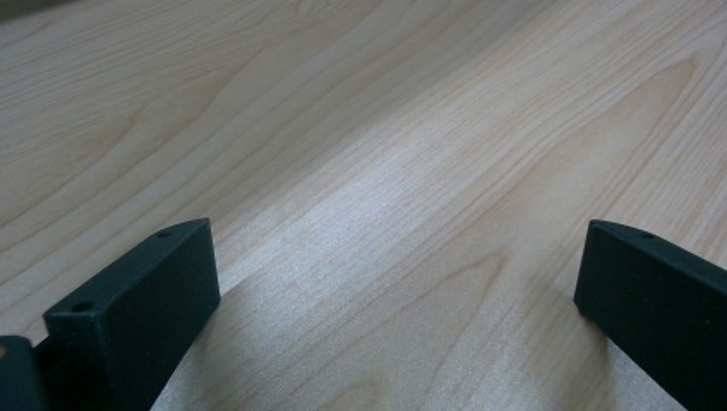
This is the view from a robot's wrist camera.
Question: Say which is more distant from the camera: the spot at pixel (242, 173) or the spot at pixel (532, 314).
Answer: The spot at pixel (242, 173).

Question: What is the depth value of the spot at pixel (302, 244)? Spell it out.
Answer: Twelve centimetres.

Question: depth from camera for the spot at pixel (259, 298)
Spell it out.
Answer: Eleven centimetres.

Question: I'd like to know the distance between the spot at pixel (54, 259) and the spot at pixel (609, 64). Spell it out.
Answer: Twenty-four centimetres.

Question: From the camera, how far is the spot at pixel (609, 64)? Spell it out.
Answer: Eighteen centimetres.

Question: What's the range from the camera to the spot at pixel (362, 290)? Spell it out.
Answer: Eleven centimetres.

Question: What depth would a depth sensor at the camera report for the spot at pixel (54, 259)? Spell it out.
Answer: Twelve centimetres.

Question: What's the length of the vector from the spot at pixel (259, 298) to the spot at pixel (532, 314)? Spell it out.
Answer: Eight centimetres.

